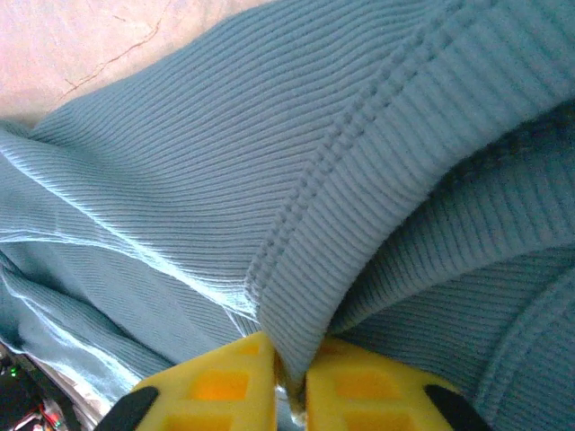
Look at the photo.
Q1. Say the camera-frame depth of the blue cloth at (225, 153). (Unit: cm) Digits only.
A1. 9.3

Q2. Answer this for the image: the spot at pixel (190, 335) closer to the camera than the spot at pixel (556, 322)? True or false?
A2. False

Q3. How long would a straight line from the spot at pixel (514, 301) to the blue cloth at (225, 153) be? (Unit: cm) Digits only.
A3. 7.4

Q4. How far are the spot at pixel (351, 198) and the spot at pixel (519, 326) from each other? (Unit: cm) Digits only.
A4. 4.2

